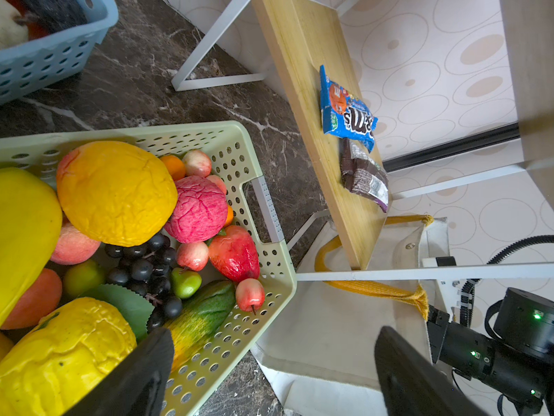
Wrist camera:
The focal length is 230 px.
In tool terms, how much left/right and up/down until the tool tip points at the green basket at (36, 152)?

5.8 in to the left, 2.0 in up

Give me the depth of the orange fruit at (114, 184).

5.8 in

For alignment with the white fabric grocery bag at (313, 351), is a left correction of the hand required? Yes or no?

No

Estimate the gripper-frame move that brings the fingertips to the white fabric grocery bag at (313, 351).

2.1 in to the right, 7.6 in down, 4.9 in forward

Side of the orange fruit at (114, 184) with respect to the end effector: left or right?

Left

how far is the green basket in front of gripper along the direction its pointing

3.4 in

